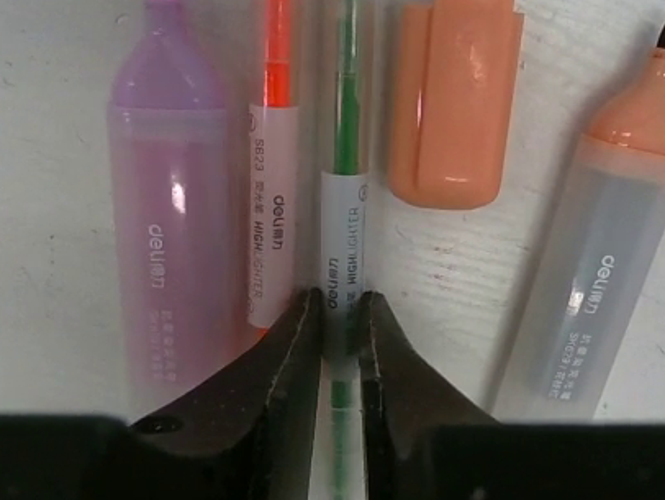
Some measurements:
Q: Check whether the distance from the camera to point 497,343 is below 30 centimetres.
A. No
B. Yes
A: B
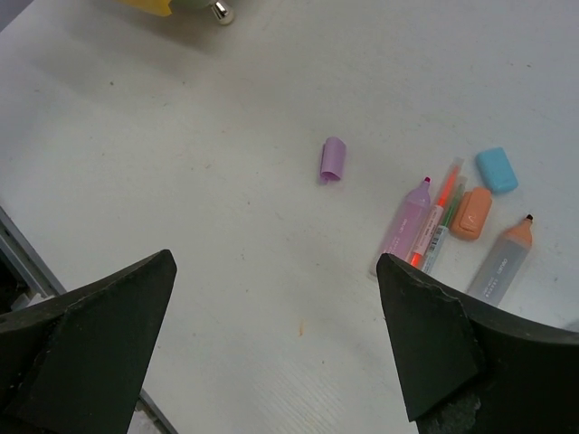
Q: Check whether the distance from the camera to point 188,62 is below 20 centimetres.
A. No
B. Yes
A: A
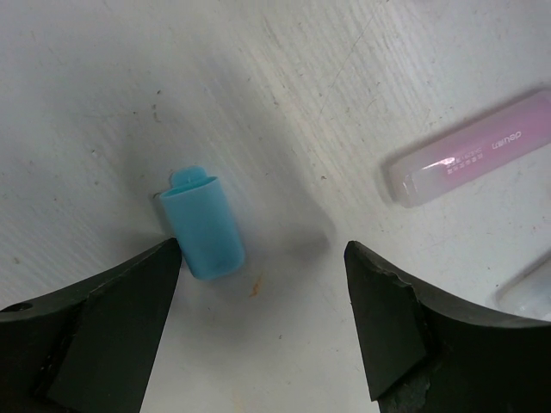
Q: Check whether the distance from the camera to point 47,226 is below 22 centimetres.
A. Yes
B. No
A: A
